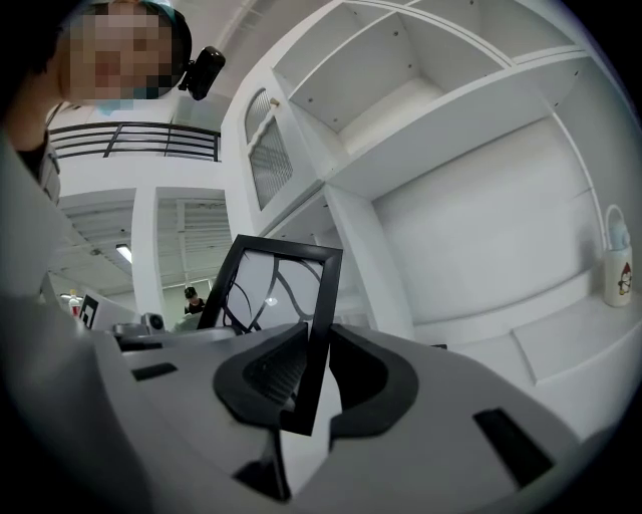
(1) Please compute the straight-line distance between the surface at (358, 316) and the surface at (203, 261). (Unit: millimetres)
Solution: About 4801 millimetres
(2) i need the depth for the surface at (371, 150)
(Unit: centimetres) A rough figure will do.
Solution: About 21 centimetres
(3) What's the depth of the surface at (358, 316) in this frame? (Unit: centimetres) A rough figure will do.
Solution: About 56 centimetres
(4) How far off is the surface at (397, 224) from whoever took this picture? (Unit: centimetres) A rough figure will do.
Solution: About 43 centimetres
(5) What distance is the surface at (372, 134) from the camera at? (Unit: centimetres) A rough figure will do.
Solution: About 41 centimetres
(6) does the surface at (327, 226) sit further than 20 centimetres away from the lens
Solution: Yes
